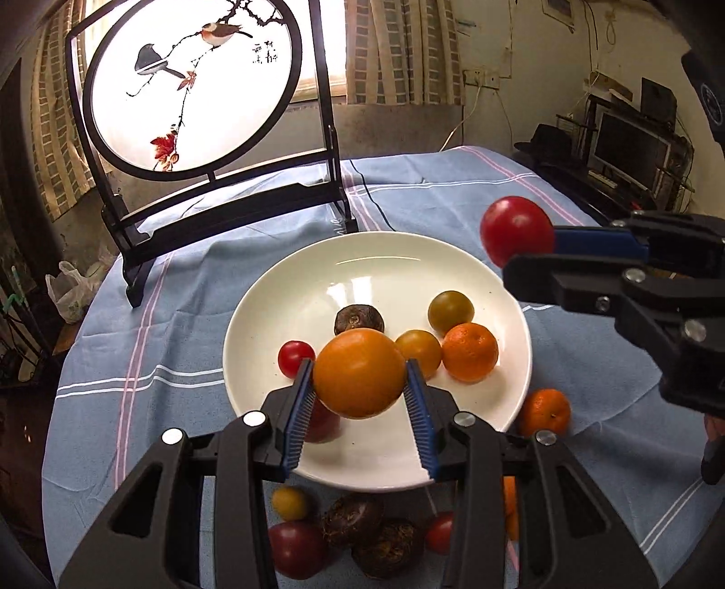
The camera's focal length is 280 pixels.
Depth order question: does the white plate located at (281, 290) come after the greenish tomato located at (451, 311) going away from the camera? Yes.
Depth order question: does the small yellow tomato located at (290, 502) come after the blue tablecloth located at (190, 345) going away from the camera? No.
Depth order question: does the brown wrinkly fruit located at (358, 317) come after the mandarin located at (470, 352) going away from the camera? Yes.
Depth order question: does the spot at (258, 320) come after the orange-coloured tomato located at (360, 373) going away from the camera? Yes.
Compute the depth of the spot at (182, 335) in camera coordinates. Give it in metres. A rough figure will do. Around 0.26m.
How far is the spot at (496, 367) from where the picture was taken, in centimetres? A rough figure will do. Somewhere near 20cm.
